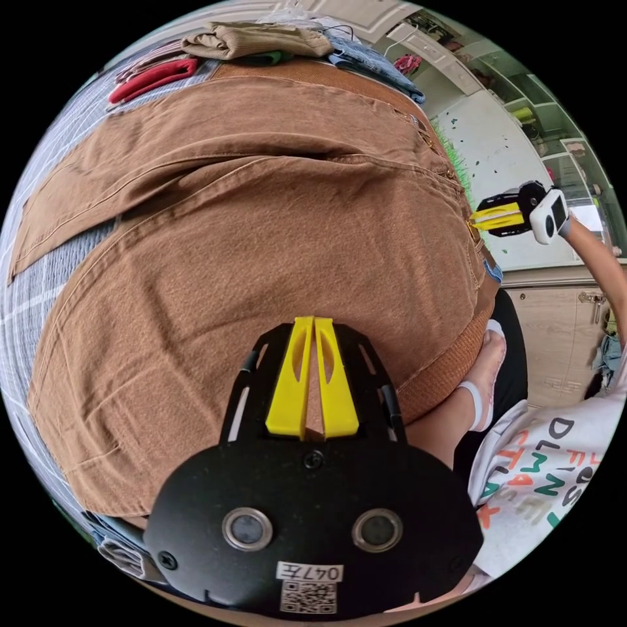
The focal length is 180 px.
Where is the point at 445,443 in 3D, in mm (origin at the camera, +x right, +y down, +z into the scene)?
(386, 371, 390)

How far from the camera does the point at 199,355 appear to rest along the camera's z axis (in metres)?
0.267

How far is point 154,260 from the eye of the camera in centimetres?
23.6

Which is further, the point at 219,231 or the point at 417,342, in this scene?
the point at 417,342

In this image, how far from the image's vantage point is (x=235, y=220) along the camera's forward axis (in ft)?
0.947

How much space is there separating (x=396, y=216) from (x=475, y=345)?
0.551 meters

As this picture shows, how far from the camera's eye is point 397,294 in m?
0.400

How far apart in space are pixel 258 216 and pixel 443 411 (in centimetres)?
74.5

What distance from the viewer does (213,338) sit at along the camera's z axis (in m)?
0.278

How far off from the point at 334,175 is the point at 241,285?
0.271 meters

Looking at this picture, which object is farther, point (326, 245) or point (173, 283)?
point (326, 245)

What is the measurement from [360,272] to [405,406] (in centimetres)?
38.5

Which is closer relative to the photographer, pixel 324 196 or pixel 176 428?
pixel 176 428

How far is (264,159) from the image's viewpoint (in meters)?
0.239

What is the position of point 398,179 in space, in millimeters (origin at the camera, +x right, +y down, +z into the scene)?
(228, -380, 388)

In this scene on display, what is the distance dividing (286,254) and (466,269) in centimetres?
59.0

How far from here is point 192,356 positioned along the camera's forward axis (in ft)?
0.860

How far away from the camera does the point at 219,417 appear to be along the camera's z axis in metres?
0.277

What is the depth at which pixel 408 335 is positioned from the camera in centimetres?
40.9

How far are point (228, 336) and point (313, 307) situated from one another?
15.9cm

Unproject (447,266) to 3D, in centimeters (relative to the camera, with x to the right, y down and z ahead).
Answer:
(39.8, -15.7, 45.8)
